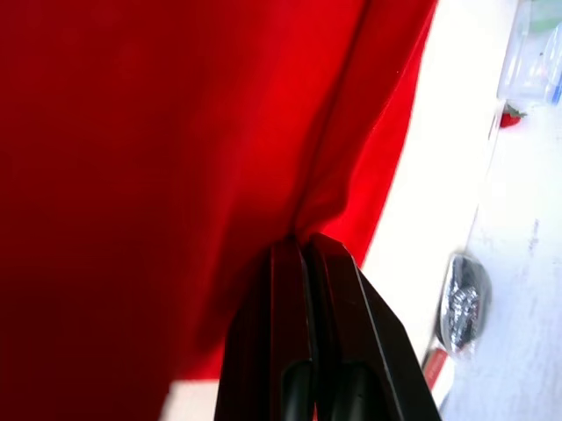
How far apart, point to point, are pixel <356, 324> and pixel <523, 300>? (Unit: centimeters)
=> Approx. 62.6 cm.
Find out if pixel <356, 324> is farther than 4 cm from the camera
Yes or no?
=> Yes.
How far is pixel <385, 336> away from pixel <395, 82>? (Unit: centimeters)
=> Approx. 7.2 cm.
what is distance of pixel <157, 97> to the camera
(Unit: centimeters)
=> Approx. 7.0 cm.
From the camera, how far is pixel <523, 300>? (Unit: centimeters)
=> Approx. 54.5 cm.
Estimate the distance from the camera to pixel <385, 336>. (Unit: centimeters)
=> Approx. 6.2 cm.
